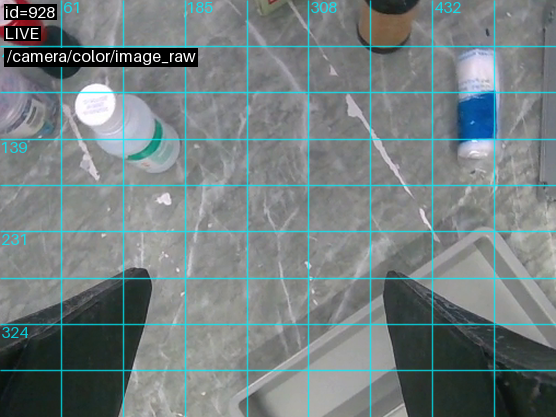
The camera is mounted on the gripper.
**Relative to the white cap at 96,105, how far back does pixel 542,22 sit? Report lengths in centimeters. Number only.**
7

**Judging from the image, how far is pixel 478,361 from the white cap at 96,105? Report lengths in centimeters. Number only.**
27

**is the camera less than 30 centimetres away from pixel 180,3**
no

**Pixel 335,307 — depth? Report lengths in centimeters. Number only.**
34

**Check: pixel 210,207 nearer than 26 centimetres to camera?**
no

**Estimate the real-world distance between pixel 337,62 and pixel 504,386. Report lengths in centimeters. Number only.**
33

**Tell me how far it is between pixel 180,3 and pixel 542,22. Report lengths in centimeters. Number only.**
31

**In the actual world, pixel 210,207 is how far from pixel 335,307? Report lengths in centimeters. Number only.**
13

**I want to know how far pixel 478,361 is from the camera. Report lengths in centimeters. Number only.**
8

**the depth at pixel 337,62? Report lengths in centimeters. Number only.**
37

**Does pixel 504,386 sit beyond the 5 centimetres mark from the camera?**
yes

